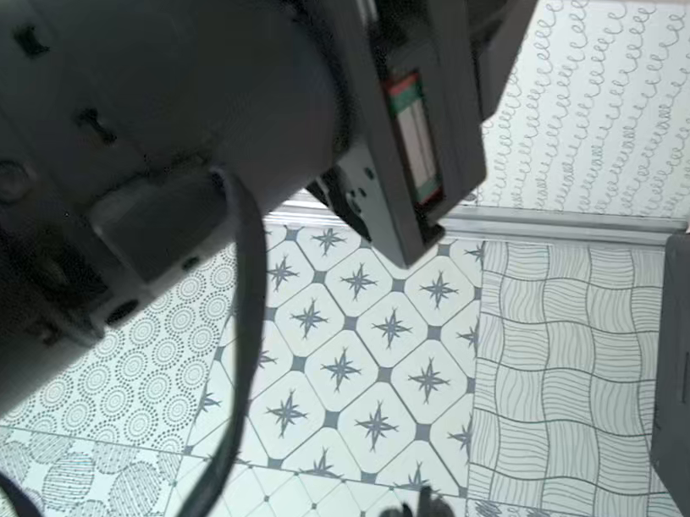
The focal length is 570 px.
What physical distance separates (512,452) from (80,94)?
651 mm

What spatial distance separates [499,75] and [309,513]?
2.046 feet

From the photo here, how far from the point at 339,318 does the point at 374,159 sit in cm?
65.6

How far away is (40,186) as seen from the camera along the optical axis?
0.08 meters

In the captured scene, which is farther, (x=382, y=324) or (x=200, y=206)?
(x=382, y=324)

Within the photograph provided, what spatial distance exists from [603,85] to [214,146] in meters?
0.56

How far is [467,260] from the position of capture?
30.13 inches

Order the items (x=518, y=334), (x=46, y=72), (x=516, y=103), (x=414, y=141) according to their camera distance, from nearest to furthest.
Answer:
1. (x=46, y=72)
2. (x=414, y=141)
3. (x=516, y=103)
4. (x=518, y=334)

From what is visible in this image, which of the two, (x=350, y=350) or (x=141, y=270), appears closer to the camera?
(x=141, y=270)

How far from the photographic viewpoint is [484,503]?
63.2 centimetres

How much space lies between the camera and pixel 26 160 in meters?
0.08

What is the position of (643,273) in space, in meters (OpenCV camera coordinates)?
(0.395, 0.018, 0.714)

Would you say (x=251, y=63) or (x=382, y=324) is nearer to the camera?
(x=251, y=63)

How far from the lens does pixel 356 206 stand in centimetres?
13.2

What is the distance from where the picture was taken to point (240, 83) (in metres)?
0.09

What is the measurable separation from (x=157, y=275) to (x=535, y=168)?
653 mm

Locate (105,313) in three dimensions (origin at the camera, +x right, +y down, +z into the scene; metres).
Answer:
(-0.038, 0.008, 0.097)

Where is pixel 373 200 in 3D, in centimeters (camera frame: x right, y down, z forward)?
(0.7, -1.2, 12.0)

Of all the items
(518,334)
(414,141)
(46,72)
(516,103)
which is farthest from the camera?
(518,334)

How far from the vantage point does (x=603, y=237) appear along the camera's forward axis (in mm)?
733

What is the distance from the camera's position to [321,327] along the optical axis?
75.9 centimetres

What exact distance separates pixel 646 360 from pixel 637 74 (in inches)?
12.83

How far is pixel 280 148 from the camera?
0.322 ft
